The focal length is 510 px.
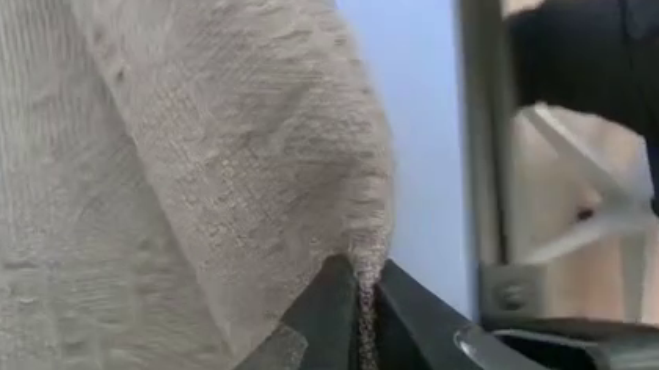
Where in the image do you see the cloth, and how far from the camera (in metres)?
(200, 145), 0.128 metres

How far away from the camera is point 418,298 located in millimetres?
84

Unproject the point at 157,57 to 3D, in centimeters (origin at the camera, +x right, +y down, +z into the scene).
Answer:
(-4.4, -3.3, 13.0)

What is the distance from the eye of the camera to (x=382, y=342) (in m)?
0.087

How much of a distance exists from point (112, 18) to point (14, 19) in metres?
0.031

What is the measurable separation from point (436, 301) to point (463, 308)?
81 millimetres

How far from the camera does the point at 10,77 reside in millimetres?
137

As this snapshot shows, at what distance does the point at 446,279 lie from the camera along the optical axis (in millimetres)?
158

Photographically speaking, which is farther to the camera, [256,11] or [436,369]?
[256,11]

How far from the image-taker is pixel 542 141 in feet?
3.302

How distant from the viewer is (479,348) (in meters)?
0.067

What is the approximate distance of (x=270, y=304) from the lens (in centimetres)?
12.3

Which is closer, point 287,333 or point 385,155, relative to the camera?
point 287,333

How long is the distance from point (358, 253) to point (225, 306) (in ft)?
0.142

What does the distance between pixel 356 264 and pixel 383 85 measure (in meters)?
0.079

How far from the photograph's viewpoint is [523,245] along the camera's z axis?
0.166 m

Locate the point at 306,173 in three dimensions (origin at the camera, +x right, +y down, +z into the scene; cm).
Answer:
(-0.5, -0.3, 11.7)

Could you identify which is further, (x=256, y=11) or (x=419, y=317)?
(x=256, y=11)
